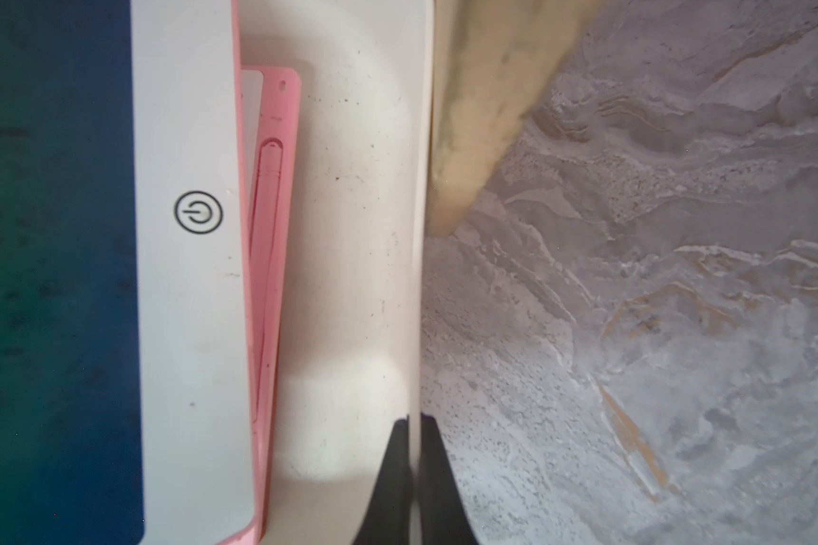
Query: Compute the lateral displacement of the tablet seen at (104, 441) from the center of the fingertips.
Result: Left: 81mm
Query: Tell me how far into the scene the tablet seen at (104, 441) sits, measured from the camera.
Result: About 84mm
